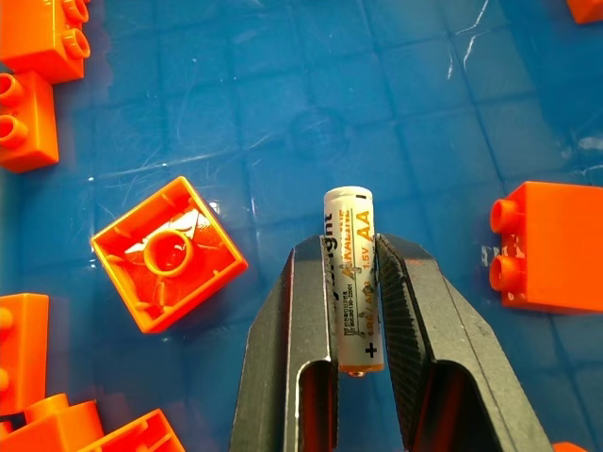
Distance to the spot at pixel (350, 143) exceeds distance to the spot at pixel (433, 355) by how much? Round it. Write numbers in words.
eight centimetres
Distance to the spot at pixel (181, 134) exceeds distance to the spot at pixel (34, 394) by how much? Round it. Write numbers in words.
three centimetres
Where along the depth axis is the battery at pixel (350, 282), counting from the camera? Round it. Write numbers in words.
ten centimetres
